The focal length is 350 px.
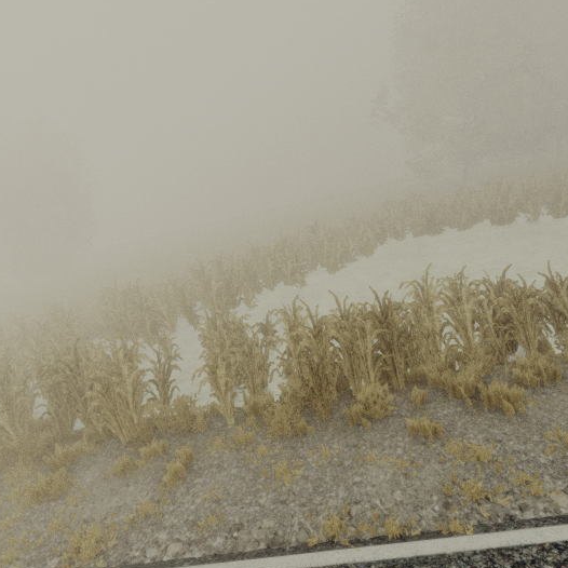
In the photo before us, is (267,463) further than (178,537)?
Yes

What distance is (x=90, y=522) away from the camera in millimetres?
5028

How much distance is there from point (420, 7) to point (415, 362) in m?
31.3

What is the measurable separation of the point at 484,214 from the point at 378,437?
17.4m

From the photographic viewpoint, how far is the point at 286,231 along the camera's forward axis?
28.9 metres

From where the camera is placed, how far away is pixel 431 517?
13.5ft

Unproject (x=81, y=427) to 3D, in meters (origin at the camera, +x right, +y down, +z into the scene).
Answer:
(-5.04, 3.56, 8.27)

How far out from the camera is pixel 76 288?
2638cm

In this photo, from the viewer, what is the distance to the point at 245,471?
5399 millimetres

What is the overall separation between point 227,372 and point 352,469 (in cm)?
397

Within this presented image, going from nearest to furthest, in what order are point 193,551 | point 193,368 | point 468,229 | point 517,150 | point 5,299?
1. point 193,551
2. point 193,368
3. point 468,229
4. point 5,299
5. point 517,150

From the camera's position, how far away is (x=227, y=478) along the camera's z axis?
17.5 feet

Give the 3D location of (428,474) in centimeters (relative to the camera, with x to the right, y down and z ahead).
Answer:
(193, 258, 473)

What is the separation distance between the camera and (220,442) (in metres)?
5.97

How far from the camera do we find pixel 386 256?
1833cm

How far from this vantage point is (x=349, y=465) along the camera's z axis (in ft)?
16.8

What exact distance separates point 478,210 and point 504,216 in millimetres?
1683

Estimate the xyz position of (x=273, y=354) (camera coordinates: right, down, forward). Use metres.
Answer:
(-0.34, 2.11, 10.23)

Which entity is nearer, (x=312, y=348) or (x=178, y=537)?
(x=178, y=537)

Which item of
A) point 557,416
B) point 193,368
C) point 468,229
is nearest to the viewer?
point 557,416

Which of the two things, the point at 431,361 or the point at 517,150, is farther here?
the point at 517,150

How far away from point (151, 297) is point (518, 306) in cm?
1180

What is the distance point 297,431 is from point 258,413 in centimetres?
106
